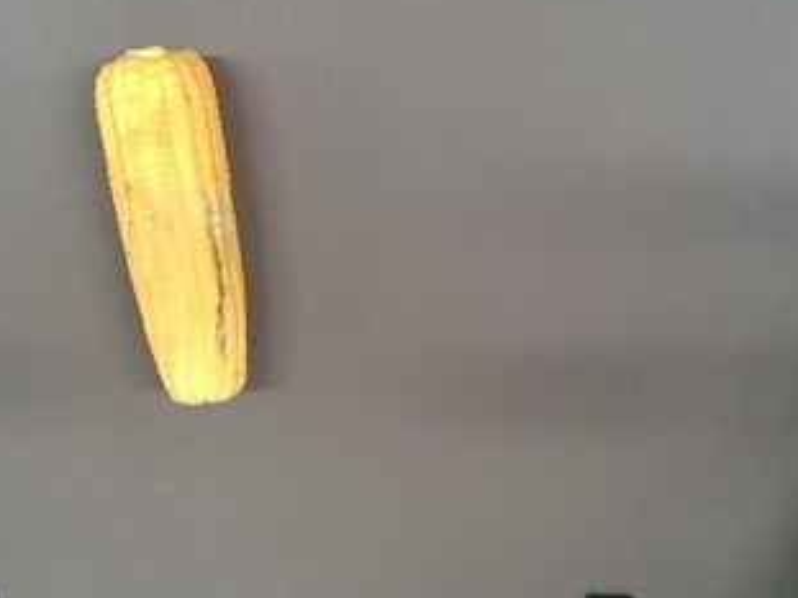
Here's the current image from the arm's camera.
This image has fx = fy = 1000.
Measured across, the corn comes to 5 centimeters.
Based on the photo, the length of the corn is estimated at 15 centimeters.
